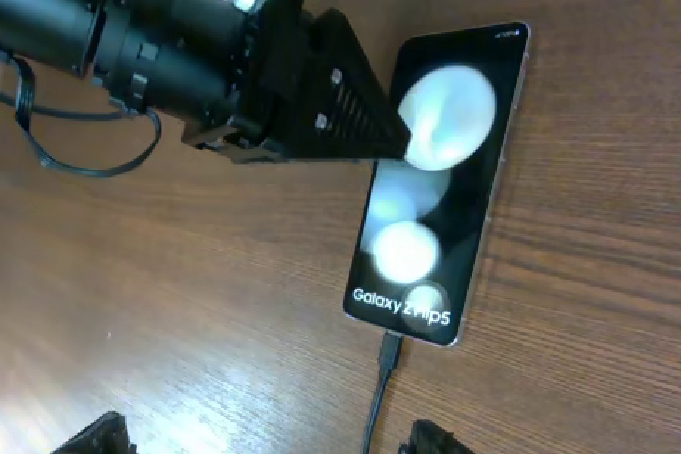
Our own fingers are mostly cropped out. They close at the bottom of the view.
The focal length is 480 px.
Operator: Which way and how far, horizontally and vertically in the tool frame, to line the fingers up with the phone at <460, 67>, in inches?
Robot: Go 3.9 in right and 2.4 in up.
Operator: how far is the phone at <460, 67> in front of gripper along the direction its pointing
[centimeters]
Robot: The phone at <460, 67>: 20.2 cm.
